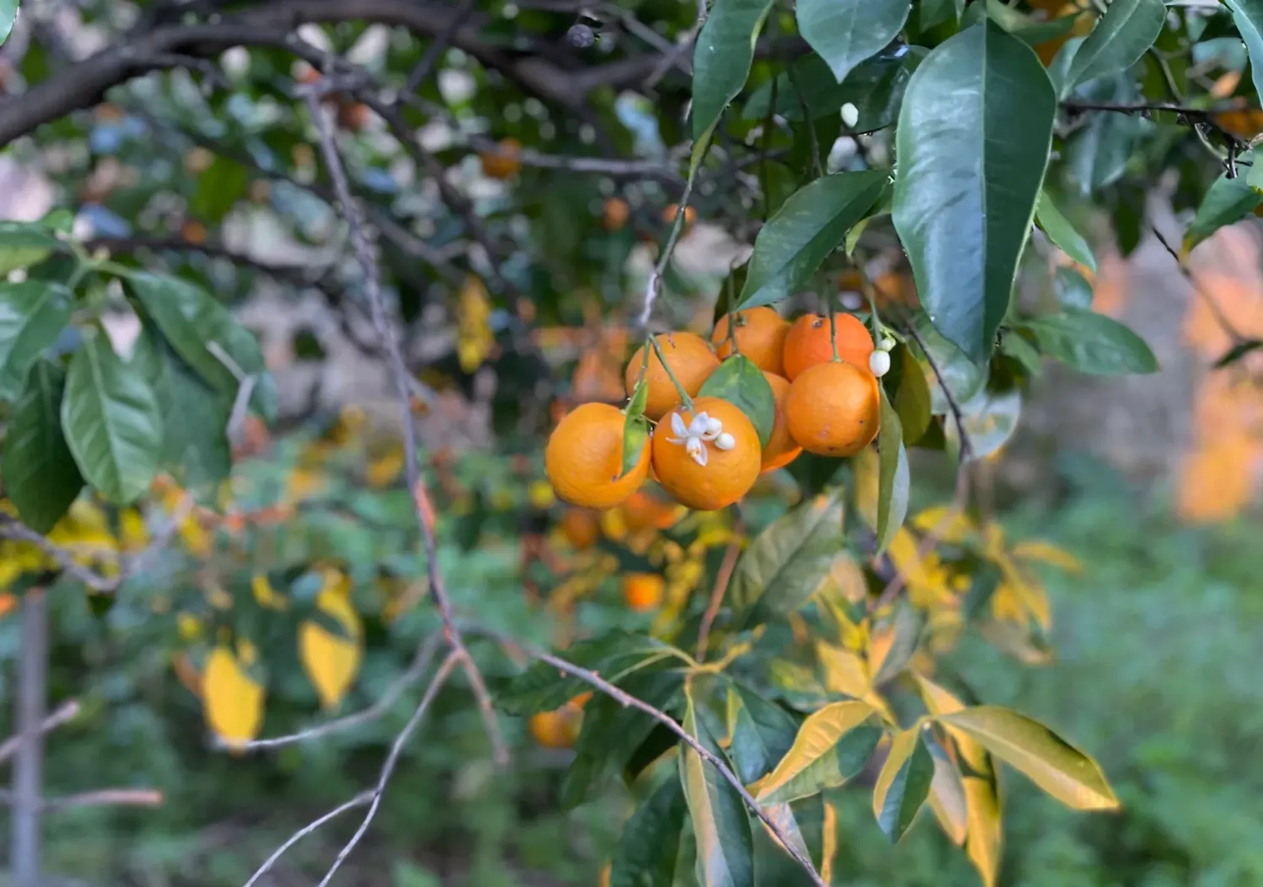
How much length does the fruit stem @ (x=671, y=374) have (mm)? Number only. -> 42
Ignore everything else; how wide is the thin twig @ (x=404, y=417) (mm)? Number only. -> 5
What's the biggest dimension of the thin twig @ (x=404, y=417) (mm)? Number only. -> 481
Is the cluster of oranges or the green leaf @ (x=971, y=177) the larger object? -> cluster of oranges
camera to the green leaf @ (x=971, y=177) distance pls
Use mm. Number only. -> 575
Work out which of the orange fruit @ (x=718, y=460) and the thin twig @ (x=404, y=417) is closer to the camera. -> orange fruit
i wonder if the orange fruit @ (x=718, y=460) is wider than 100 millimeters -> no
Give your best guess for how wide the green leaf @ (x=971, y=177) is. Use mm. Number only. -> 60
